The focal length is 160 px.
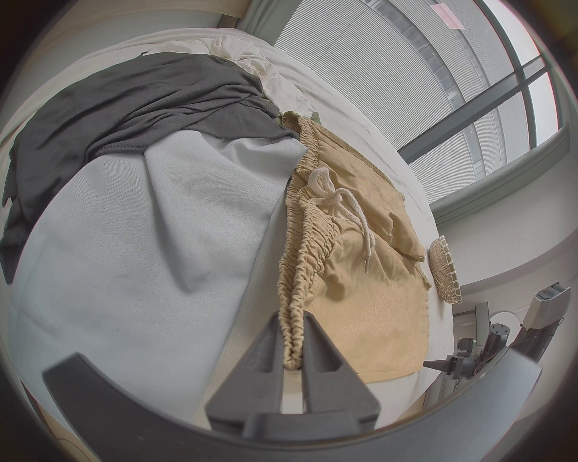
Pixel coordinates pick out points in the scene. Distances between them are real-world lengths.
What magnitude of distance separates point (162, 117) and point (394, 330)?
391 mm

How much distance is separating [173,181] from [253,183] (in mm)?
70

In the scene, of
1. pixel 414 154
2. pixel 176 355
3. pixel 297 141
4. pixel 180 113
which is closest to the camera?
pixel 176 355

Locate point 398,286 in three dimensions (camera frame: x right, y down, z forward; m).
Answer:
(0.202, 0.102, 0.242)

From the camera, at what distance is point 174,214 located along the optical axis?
0.291 ft

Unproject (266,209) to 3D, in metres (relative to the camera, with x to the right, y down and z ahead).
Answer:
(-0.021, -0.021, 0.149)

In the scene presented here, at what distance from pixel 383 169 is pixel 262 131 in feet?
1.52

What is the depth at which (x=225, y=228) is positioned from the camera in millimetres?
115

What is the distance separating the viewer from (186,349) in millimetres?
72

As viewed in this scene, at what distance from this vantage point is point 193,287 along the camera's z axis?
0.306ft

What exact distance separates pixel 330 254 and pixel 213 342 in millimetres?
102

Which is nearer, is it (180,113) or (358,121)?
(180,113)

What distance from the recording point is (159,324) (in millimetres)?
67

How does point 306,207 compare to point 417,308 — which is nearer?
point 306,207

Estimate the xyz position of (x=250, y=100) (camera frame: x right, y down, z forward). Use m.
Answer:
(-0.046, -0.157, 0.149)

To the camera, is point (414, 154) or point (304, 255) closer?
point (304, 255)

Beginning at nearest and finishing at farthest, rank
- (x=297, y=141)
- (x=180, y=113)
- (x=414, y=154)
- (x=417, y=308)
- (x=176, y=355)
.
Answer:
(x=176, y=355), (x=180, y=113), (x=297, y=141), (x=417, y=308), (x=414, y=154)

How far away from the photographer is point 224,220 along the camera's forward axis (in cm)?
11.5

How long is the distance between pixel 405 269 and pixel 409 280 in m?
0.04

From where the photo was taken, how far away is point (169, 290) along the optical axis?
0.08 m

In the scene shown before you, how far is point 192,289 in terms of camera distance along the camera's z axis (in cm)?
9.3

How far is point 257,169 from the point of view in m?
0.15

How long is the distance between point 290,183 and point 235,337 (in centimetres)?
15.4
